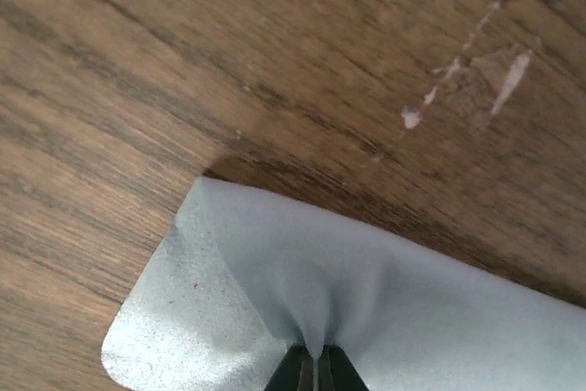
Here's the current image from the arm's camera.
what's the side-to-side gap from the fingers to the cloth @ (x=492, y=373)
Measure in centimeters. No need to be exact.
right 4
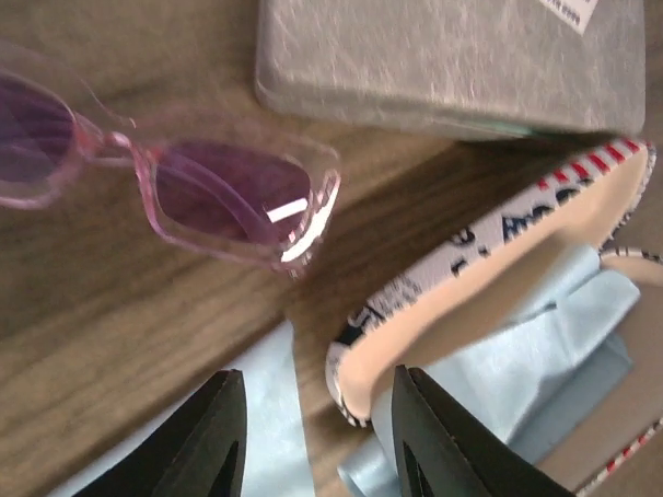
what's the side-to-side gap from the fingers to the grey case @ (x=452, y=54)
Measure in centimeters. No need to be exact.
right 5
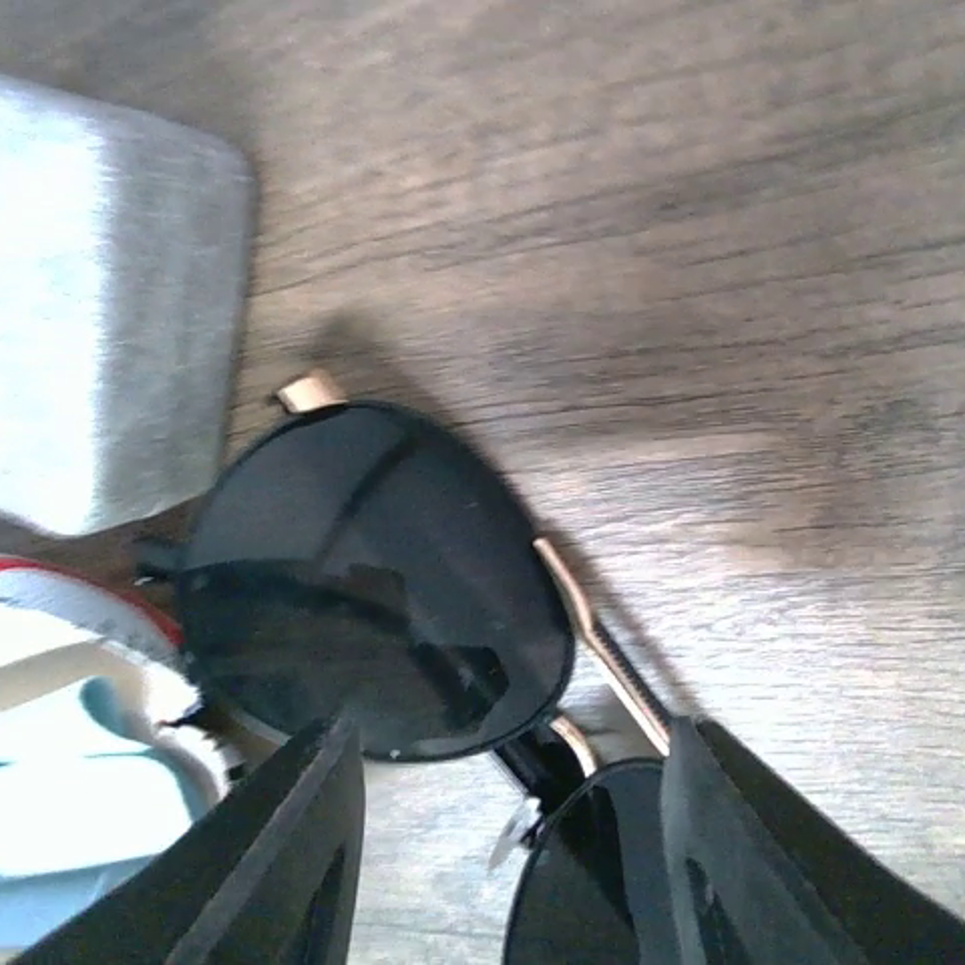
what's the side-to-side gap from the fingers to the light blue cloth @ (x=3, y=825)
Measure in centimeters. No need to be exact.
left 11
